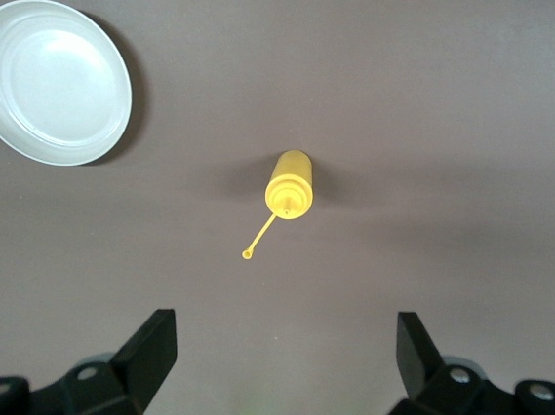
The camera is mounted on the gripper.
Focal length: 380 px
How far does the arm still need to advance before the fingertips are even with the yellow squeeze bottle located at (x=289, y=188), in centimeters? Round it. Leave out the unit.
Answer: 20
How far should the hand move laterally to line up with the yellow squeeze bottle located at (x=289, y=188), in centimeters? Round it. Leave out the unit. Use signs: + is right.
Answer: -1
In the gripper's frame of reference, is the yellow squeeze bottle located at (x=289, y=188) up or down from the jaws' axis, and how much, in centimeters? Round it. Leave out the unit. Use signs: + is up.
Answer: 3
